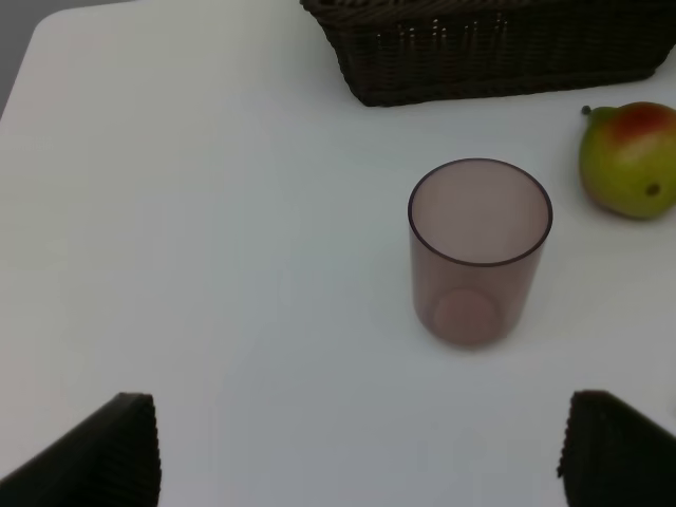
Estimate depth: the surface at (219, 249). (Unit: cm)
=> 41.3 cm.
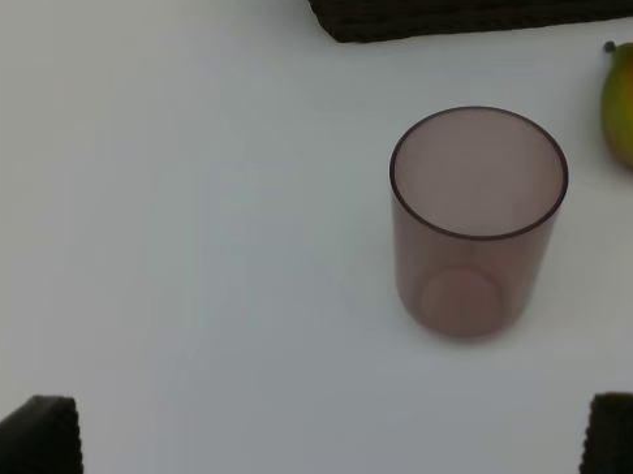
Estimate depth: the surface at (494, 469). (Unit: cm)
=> 32.1 cm.
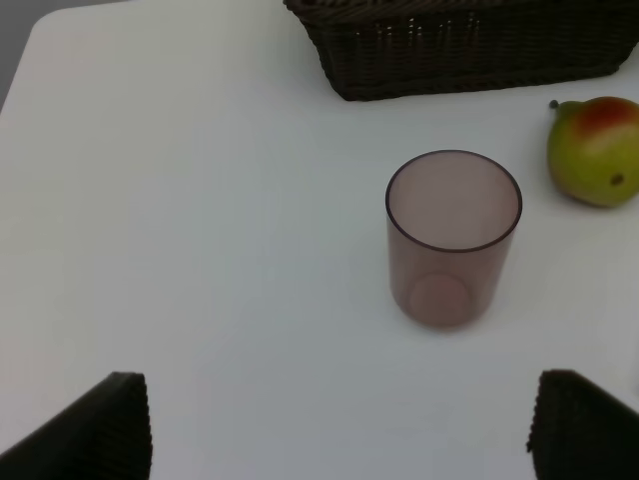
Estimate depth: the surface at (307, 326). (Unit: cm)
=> 36.5 cm.
